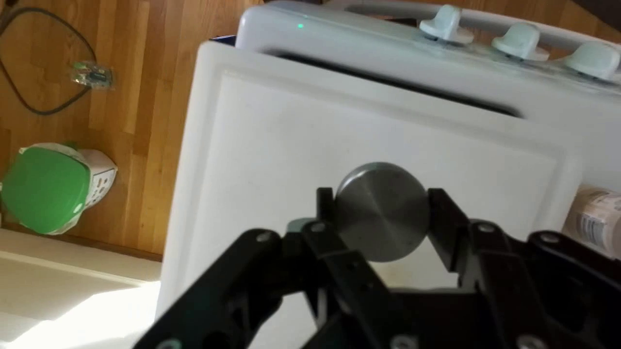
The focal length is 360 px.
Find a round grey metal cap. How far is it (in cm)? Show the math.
Pixel: (382, 202)
Edge pixels: (382, 162), (382, 261)
Span in the image = 261 - 162 = 99 px
Physical span ≈ 4.5 cm
Depth = focal length · physical span / span in the image = 360 · 4.5 / 99 = 16.4 cm
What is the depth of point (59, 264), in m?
1.213
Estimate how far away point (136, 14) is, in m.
1.212
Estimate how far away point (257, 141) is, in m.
0.263
